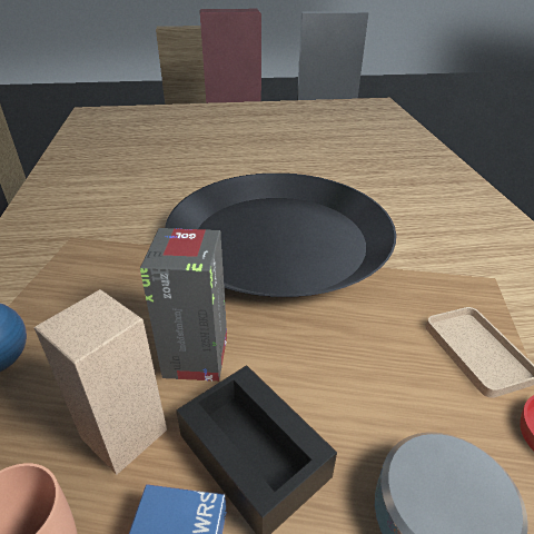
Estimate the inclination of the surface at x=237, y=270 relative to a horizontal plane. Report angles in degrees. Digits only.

0

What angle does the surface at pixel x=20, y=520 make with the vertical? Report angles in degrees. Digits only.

6

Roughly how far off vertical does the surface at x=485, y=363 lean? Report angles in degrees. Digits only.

90

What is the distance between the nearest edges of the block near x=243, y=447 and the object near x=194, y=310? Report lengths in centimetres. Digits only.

2

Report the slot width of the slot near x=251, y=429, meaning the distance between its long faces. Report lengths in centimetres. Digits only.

3

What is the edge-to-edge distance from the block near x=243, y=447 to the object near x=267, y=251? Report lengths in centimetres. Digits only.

9

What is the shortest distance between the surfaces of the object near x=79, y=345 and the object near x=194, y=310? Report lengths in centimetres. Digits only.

3

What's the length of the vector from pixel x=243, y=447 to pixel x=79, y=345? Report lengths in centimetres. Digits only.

14

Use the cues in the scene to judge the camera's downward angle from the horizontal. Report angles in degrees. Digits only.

37

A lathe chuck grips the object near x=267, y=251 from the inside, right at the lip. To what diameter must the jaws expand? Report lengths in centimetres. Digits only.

27

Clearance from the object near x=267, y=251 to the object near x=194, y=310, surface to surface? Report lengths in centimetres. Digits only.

3

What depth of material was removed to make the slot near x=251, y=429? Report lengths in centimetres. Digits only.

2

